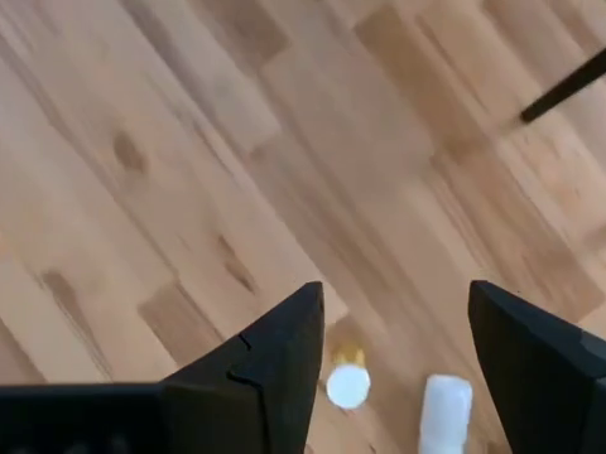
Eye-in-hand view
Q: Going to the white bottle at 447,396 and then back again, does the gripper move leftward first, in the camera's view?
A: no
Q: To bring the white bottle at 447,396 toward the white cap at 349,380, should the gripper drag it leftward in the image?
A: yes
